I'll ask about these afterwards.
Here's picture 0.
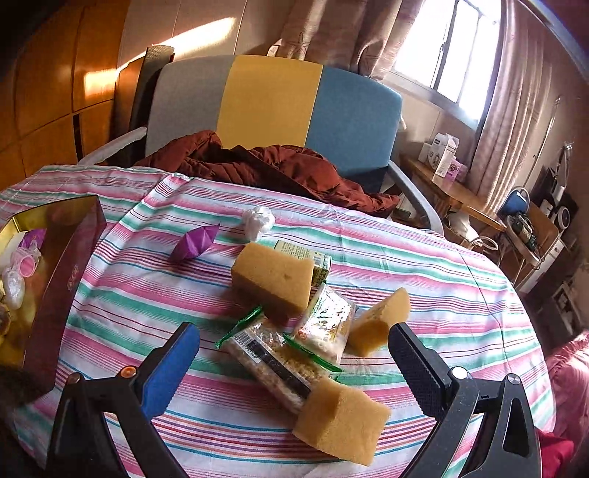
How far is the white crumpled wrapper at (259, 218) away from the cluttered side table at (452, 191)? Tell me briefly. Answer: Straight line: 967 mm.
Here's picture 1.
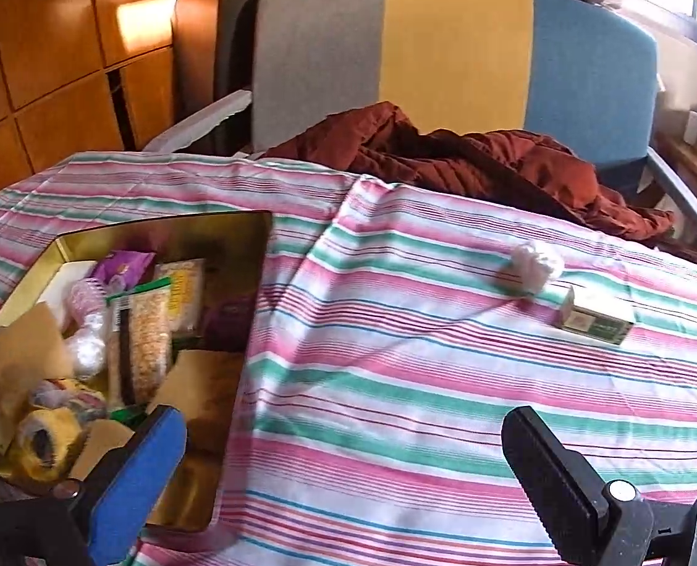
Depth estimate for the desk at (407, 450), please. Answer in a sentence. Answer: I'd estimate 226 mm.
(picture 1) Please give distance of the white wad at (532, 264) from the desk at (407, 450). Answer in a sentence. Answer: My estimate is 210 mm.
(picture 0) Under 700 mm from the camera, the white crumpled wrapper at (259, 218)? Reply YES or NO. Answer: YES.
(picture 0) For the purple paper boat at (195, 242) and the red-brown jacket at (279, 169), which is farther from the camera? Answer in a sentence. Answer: It would be the red-brown jacket.
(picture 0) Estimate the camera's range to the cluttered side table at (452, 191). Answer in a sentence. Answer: It's 816 mm away.
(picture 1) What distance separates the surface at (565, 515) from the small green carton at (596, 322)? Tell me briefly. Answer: Around 283 mm, point to point.
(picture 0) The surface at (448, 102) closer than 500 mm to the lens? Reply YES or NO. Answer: NO.
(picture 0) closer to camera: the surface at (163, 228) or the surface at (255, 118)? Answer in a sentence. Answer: It looks like the surface at (163, 228) is nearer.
